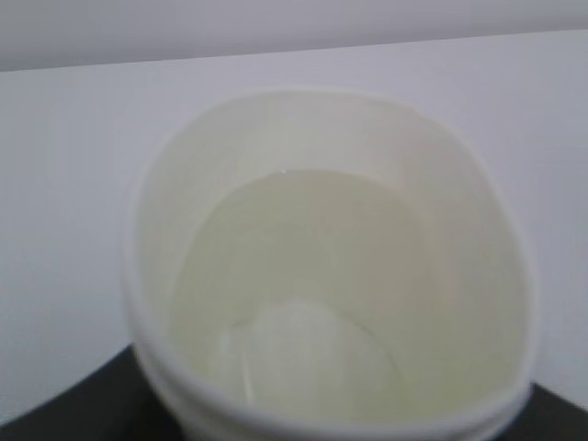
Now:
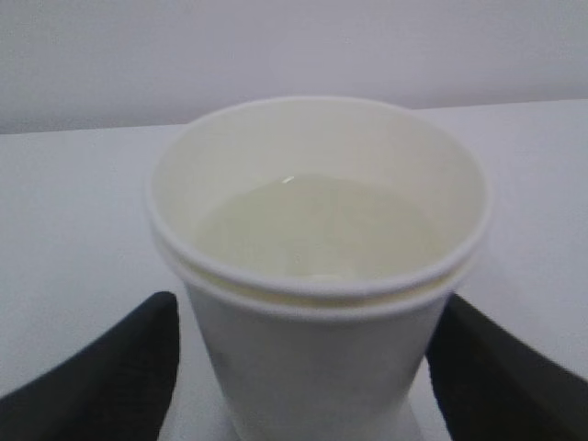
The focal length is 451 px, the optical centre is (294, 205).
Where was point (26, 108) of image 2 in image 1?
out of view
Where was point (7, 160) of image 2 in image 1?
out of view
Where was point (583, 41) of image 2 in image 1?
out of view
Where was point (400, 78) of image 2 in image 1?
[315, 22]
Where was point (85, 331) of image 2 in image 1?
[1, 239]
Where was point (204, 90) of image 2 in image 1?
[125, 34]
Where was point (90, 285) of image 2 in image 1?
[6, 204]
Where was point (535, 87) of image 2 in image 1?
[441, 30]
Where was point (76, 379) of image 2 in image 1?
on the gripper
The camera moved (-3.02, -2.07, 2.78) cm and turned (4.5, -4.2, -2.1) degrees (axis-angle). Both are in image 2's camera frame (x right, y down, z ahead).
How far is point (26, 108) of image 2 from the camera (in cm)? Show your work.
In image 1: out of view, so can't triangulate
Depth ≈ 32.5 cm
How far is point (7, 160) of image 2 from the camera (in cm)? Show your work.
In image 1: out of view, so can't triangulate
Depth ≈ 26.8 cm
